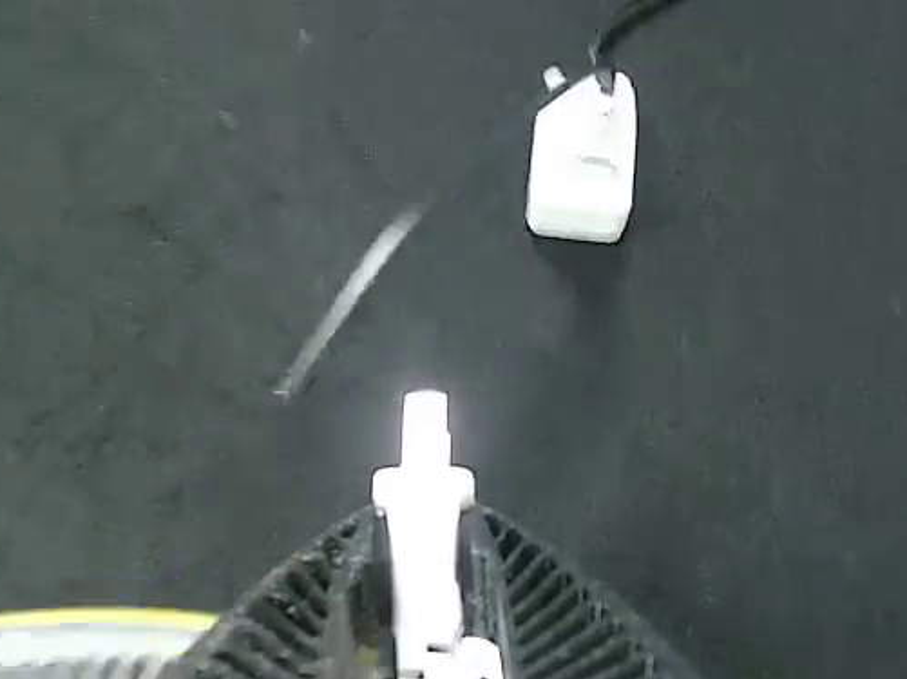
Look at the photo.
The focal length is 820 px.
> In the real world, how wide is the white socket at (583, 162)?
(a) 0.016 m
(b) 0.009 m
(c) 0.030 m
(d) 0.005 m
(c)
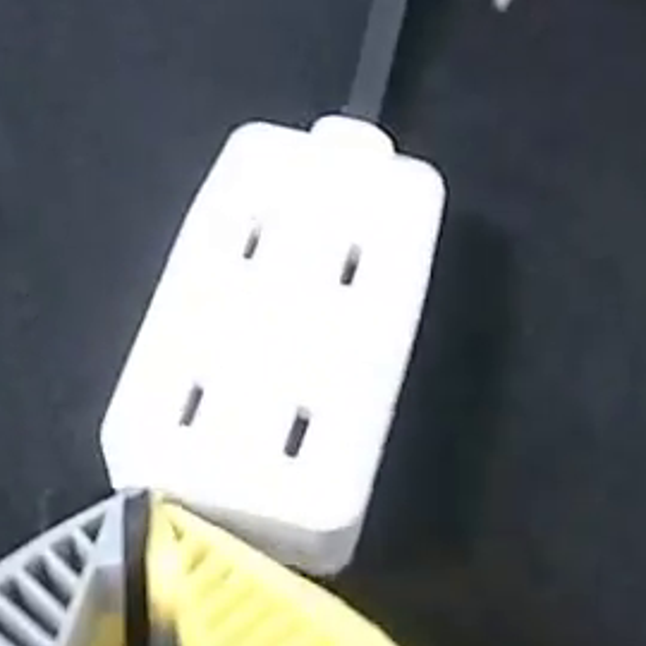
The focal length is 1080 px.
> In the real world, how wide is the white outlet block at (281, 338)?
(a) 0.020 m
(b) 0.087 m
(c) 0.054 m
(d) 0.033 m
(d)
